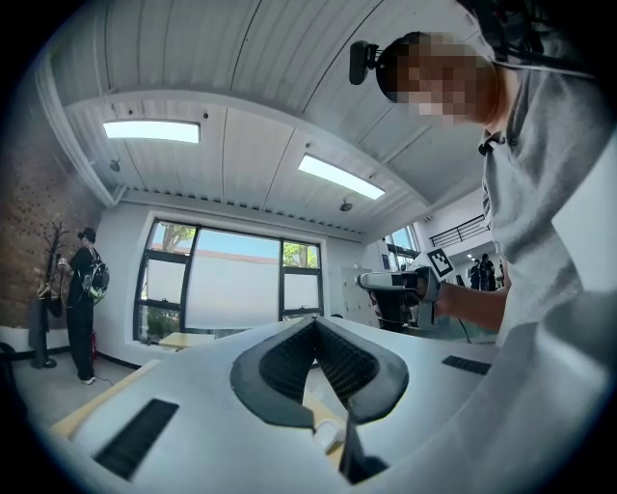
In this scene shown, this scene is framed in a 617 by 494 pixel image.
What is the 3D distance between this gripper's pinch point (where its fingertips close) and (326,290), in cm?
303.6

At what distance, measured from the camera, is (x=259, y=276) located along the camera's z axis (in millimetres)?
2670

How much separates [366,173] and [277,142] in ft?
4.179

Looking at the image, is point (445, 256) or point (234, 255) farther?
point (234, 255)

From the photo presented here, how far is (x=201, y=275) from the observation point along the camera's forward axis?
2.172 meters

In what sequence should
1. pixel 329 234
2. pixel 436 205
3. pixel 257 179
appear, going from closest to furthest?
pixel 257 179 → pixel 436 205 → pixel 329 234

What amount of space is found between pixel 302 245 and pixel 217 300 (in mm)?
2046

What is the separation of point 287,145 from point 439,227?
856.8cm

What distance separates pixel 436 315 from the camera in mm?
197

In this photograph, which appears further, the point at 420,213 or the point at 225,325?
the point at 420,213

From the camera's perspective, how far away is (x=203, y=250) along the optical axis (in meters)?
2.310

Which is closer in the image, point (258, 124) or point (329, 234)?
point (258, 124)

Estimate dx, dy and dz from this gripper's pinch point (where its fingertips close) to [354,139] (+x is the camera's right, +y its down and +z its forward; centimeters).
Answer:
(47.3, -129.3, 131.9)

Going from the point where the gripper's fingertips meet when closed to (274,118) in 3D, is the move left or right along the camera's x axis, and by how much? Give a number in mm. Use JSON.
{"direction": "left", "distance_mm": 349}

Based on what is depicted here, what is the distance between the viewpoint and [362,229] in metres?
3.555

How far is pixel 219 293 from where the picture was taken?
2.227m

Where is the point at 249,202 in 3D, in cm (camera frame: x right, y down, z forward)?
(-110.6, -78.1, 237.6)

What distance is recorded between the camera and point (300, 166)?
1387 millimetres

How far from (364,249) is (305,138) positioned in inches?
122.64

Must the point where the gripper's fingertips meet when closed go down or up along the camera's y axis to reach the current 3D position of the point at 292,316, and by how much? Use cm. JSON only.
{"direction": "down", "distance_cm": 132.1}

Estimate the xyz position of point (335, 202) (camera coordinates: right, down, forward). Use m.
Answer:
(0.419, -0.799, 2.529)

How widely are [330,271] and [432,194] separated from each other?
257.1 cm

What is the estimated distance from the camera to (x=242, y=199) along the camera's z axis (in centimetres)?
228.9

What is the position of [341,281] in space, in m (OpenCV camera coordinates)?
(0.533, 0.631, 2.594)

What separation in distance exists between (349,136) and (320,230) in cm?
203.4

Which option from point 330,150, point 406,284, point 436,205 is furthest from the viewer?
point 436,205

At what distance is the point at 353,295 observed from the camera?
2.585 m
